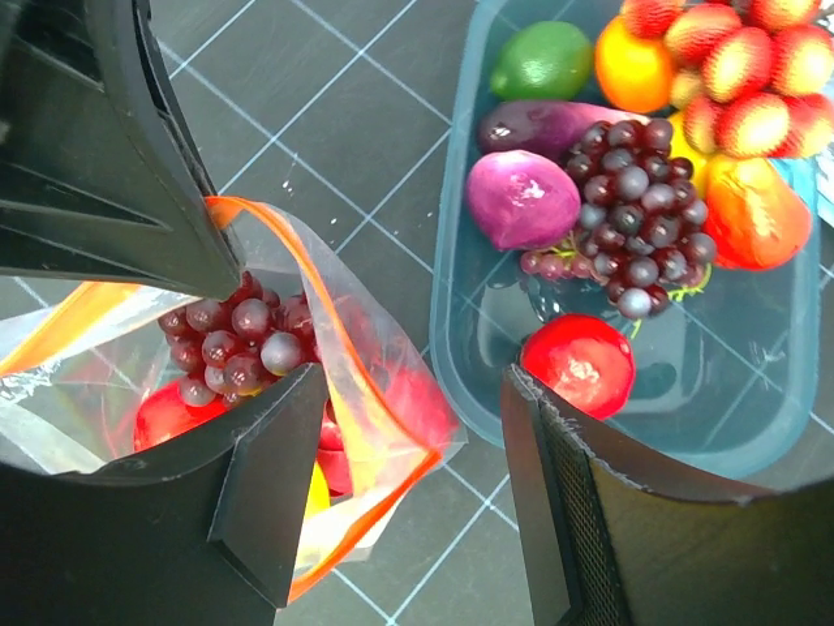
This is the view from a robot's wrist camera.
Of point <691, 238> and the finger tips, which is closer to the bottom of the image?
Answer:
the finger tips
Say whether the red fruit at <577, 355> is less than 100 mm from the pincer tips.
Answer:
nope
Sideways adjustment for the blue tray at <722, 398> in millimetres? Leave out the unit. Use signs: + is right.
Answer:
242
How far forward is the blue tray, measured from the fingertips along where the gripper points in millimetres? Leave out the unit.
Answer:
123
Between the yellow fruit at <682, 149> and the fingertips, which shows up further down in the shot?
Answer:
the fingertips
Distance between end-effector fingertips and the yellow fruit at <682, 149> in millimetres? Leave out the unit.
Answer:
300
